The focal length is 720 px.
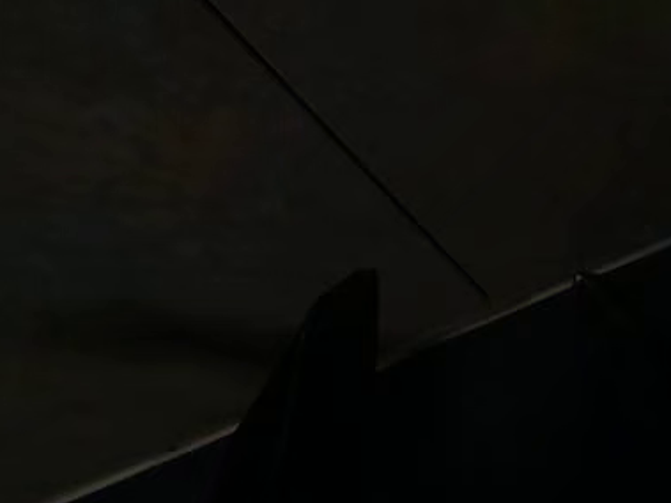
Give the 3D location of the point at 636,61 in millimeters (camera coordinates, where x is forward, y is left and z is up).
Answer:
(386, -170, 107)

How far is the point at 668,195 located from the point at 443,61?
1.000 ft

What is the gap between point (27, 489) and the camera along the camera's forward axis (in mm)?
793

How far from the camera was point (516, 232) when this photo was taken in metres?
0.545

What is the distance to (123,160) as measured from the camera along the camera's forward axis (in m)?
0.371

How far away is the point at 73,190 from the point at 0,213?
3.8 cm

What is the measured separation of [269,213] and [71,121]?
13.4 centimetres

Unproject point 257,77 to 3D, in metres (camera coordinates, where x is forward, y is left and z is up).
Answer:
(0.336, 0.036, 0.081)

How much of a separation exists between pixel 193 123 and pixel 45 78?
6.9 cm

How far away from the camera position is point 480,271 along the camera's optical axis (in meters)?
0.597

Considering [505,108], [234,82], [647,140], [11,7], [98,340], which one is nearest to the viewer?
[11,7]

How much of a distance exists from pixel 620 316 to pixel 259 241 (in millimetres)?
383

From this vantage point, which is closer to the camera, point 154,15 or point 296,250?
point 154,15

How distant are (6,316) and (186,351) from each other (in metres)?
0.146

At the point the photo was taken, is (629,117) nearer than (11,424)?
Yes

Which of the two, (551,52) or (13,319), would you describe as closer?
(551,52)

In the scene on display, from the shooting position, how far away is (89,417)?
2.161ft

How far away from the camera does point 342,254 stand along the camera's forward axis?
1.655 feet

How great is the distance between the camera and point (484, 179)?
0.461 m

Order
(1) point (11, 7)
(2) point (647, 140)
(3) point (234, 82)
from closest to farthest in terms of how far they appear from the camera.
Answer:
1. (1) point (11, 7)
2. (3) point (234, 82)
3. (2) point (647, 140)

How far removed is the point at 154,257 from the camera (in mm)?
454

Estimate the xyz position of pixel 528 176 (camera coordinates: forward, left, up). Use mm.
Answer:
(471, -129, 50)

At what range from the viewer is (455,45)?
0.342 metres
